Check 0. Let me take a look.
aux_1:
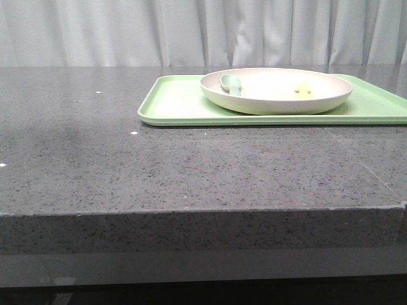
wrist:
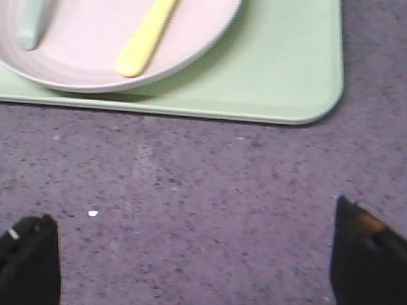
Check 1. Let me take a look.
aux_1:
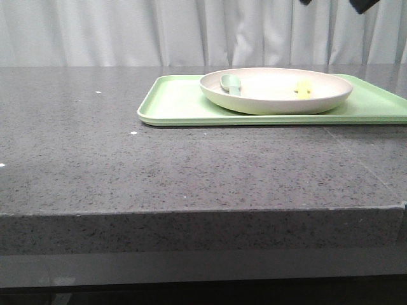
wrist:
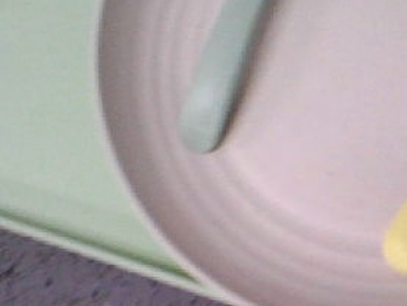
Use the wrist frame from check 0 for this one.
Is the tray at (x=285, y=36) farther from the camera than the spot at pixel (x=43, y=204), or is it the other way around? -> That's the tray at (x=285, y=36).
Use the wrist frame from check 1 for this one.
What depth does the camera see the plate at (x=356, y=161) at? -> It's about 271 millimeters away.
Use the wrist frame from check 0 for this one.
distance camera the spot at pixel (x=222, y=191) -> Its depth is about 324 millimeters.
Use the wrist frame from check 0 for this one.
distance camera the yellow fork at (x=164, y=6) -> Its depth is about 398 millimeters.
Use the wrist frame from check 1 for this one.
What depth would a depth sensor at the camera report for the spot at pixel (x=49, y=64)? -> Roughly 319 millimeters from the viewpoint.
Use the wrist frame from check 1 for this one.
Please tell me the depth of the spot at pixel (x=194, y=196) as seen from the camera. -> Looks like 283 millimeters.
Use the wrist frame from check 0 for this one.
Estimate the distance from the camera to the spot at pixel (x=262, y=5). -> 399 millimeters from the camera.
